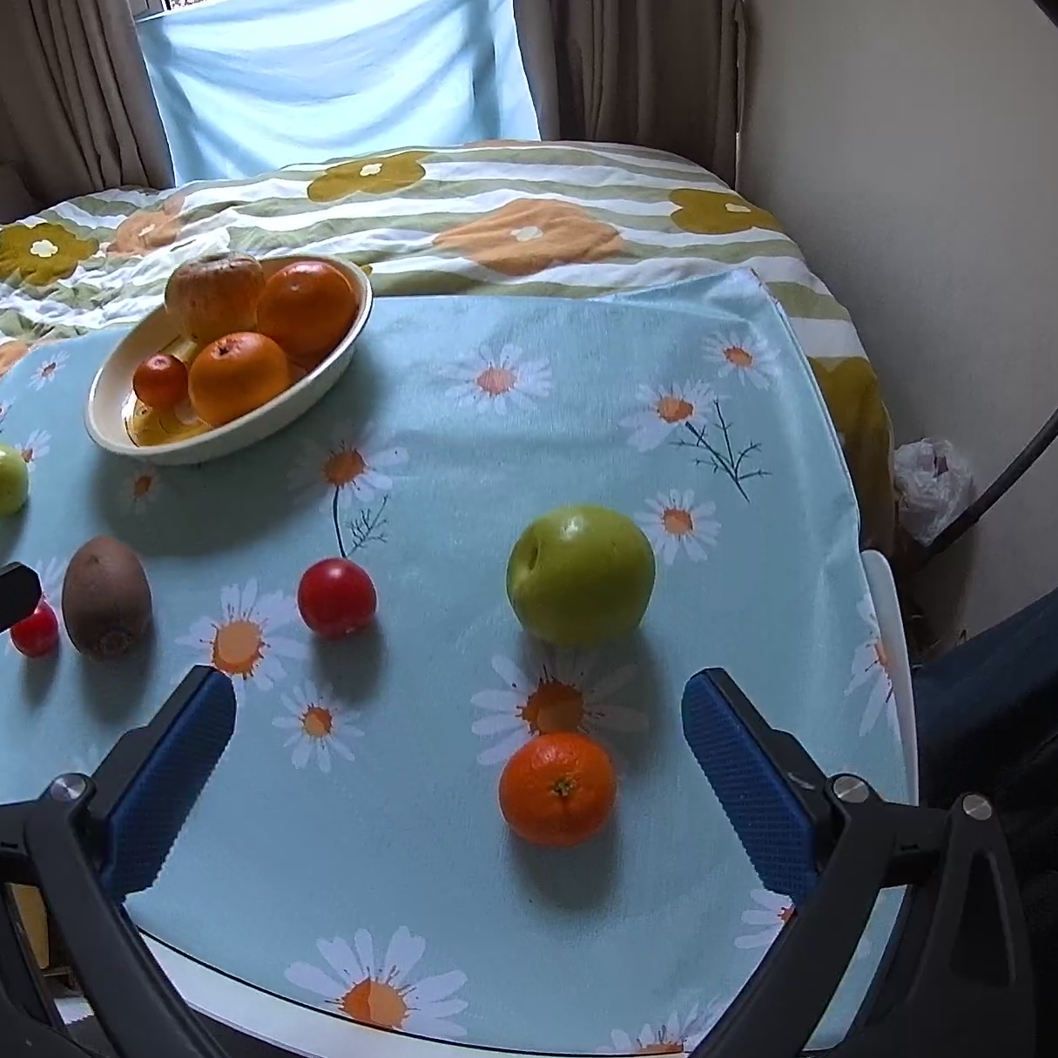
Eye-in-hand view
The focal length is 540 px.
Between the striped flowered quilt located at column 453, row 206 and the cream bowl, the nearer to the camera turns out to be the cream bowl.
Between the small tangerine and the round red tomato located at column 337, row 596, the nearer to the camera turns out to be the small tangerine.
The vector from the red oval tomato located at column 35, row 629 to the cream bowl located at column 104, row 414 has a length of 14.9 cm.
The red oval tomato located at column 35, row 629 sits 20.7 cm from the camera.
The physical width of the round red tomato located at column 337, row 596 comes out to 3.2 cm.
